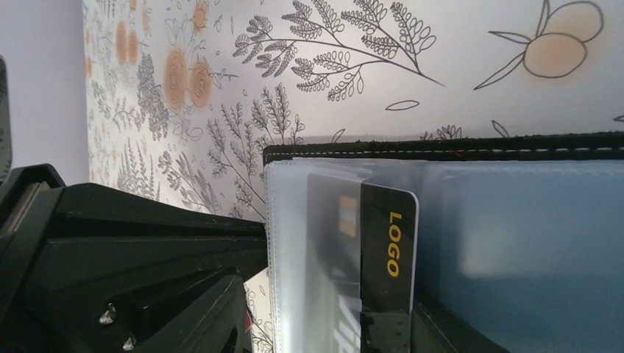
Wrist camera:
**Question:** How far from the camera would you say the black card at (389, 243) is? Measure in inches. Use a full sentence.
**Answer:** The picture puts the black card at (389, 243) at a depth of 3.1 inches.

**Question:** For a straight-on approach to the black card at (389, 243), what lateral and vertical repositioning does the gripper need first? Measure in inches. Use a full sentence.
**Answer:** Getting the TCP in line with the black card at (389, 243) takes 0.7 inches to the right and 0.9 inches up.

